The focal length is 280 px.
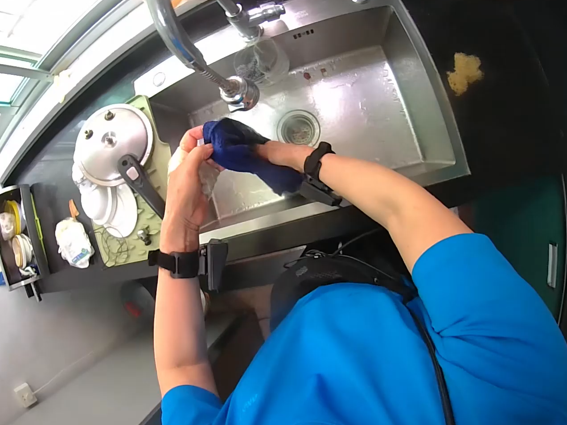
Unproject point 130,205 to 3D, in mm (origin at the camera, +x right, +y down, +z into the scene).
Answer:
(-375, -20, 602)

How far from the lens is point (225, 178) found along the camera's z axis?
2.522 feet

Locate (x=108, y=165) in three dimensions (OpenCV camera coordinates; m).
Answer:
(-0.450, -0.126, 0.600)

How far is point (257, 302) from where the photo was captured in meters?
1.618

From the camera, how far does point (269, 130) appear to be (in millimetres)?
719

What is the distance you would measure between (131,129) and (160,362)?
498 mm

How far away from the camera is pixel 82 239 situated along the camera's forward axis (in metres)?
0.666

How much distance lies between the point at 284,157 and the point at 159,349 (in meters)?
0.364

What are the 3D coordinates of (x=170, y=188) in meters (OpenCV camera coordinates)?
(-0.143, -0.031, 0.328)

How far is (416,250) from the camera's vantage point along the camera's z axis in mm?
238

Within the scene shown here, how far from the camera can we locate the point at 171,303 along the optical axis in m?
0.324

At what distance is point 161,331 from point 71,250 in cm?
58.8

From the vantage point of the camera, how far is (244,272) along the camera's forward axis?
1.694 m

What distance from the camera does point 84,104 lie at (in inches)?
24.37

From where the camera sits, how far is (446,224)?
0.223m

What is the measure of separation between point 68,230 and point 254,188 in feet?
1.991

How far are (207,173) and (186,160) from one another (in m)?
0.050
